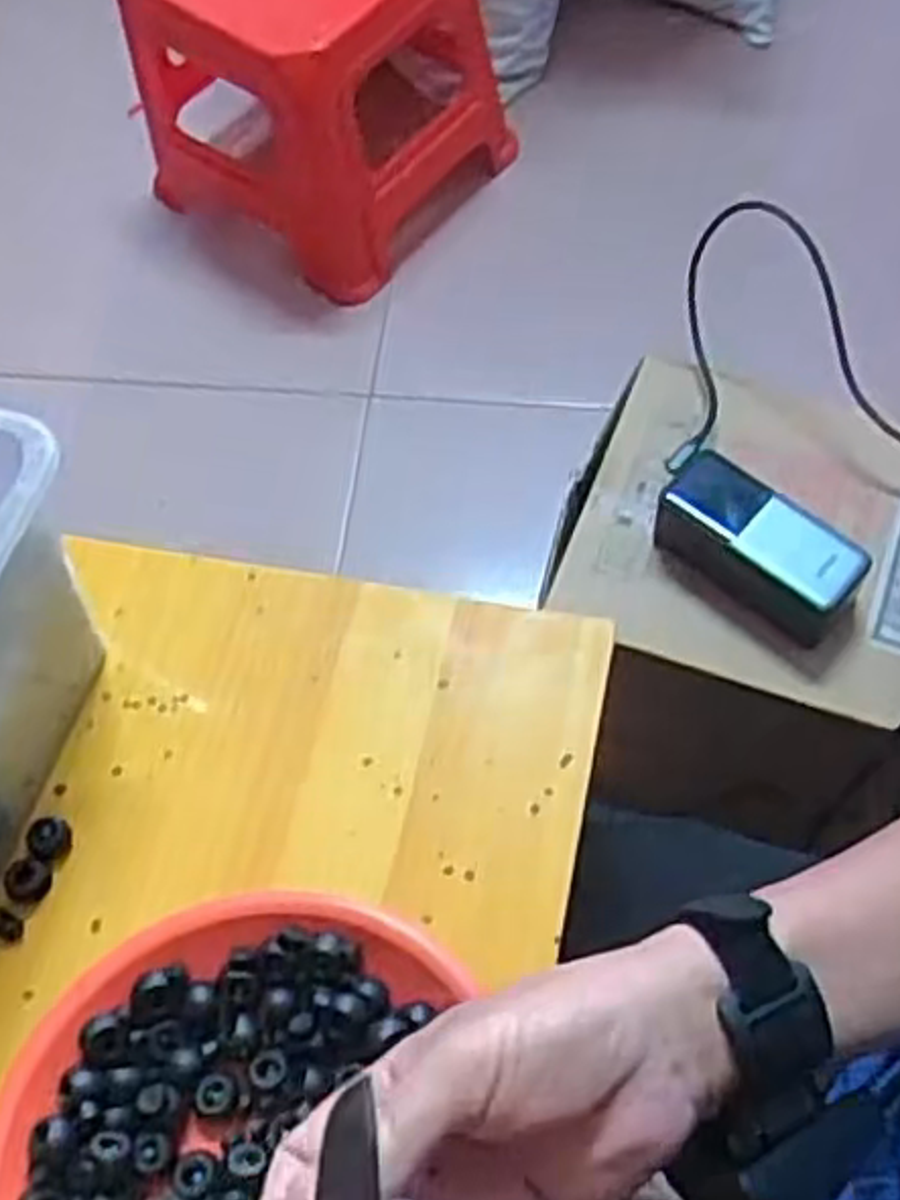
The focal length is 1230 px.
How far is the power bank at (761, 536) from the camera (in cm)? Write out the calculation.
Edge pixels: (665, 483), (849, 610)
Physical size: about 14.3 cm
Apparent size = sqrt((849 - 665)^2 + (610 - 483)^2) = 224 px
Depth = focal length * physical size / apparent size = 1230 * 14.3 / 224 = 78.5 cm
